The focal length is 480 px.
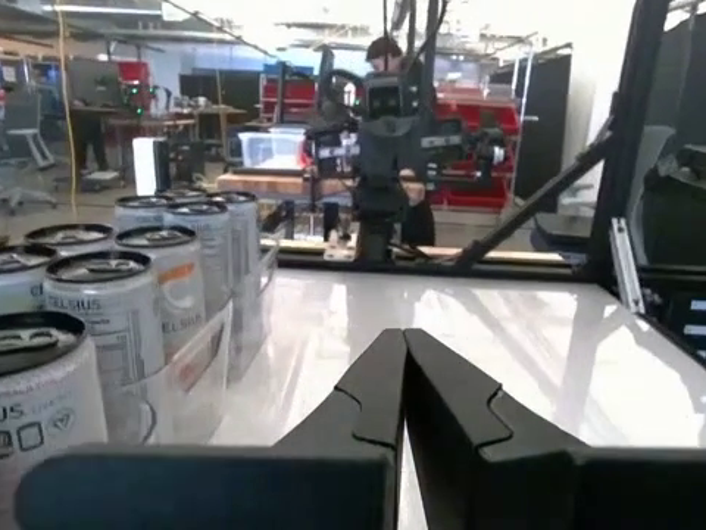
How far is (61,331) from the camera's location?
199 mm

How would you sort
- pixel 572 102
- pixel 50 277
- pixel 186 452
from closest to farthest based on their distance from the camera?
pixel 186 452
pixel 50 277
pixel 572 102

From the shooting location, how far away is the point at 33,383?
168 millimetres

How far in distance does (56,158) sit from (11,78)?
69.1cm

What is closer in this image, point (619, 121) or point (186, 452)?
point (186, 452)

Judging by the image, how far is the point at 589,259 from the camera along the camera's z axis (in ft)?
2.465

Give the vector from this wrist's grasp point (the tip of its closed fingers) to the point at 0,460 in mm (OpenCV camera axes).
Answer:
(-136, 48, 58)

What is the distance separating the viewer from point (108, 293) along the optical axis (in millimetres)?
253

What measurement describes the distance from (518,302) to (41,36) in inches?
188.28

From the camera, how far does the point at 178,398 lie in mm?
298

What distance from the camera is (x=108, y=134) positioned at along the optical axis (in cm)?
416.0

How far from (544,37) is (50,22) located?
13.020 feet

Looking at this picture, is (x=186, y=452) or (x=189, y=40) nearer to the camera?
(x=186, y=452)

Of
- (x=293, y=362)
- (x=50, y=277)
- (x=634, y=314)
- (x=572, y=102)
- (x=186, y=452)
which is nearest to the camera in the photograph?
(x=186, y=452)

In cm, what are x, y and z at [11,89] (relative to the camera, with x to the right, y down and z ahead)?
(-283.2, -145.6, 399.5)

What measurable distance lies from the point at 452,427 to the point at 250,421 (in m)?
0.352

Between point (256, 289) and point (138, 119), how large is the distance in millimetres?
4228

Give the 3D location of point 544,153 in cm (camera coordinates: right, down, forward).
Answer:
(145.8, -84.2, 357.6)

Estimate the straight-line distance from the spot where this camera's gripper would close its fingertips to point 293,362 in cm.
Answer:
39.0

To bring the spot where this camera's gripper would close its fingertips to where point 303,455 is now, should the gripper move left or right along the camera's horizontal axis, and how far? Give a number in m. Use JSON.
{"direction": "left", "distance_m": 0.017}

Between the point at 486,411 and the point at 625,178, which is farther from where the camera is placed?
the point at 625,178

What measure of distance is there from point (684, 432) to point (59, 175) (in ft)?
15.882

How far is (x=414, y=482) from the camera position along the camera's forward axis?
0.320 meters

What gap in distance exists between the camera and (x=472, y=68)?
360.8 cm

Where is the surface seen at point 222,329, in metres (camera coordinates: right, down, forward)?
(-0.098, 0.048, 0.360)

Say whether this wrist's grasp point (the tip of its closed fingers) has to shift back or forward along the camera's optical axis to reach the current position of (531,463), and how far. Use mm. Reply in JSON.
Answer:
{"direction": "back", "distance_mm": 64}

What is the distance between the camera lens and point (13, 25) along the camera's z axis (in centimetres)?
394.4
